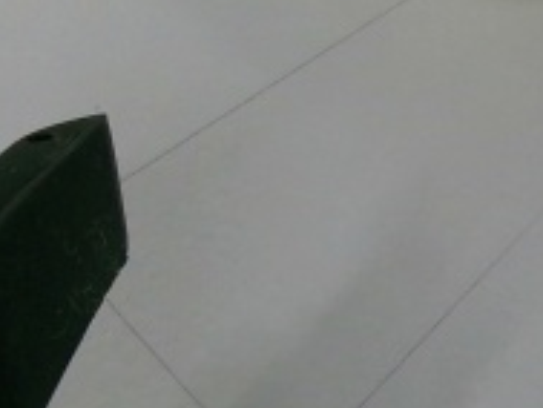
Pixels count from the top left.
<question>what depth is the spot at <527, 225> at
Measure in millimetres. Answer in a sentence.</question>
<answer>The spot at <527, 225> lies at roughly 178 mm from the camera.</answer>
<question>Next: the spot at <191, 346> or the spot at <257, 41>, which is closer to the camera? Answer in a sentence.</question>
<answer>Between the spot at <191, 346> and the spot at <257, 41>, the one that comes first in depth is the spot at <191, 346>.</answer>
<question>Distance of the spot at <64, 70> from the lens? Measure in millimetres. Answer in a sentence.</question>
<answer>The camera sees the spot at <64, 70> at a depth of 211 mm.</answer>
<question>Give me the depth of the spot at <349, 265>. Measure in millimetres. Tell me briefly.</question>
<answer>The depth of the spot at <349, 265> is 170 mm.</answer>
